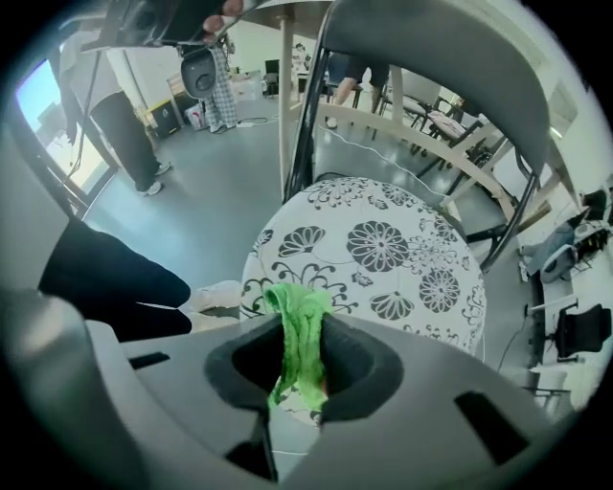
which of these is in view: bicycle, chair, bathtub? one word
Chair

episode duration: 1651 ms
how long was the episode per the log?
The episode lasted 1651 ms.

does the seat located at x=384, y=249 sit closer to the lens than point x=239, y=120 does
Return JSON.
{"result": true}

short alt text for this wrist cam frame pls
Gripper holding cloth near a chair

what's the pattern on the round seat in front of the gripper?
It has a dark floral pattern with swirls on a white background.

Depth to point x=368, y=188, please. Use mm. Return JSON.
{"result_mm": 237}

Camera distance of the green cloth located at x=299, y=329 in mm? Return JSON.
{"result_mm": 81}

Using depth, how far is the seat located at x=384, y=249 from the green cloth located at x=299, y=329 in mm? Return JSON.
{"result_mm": 178}

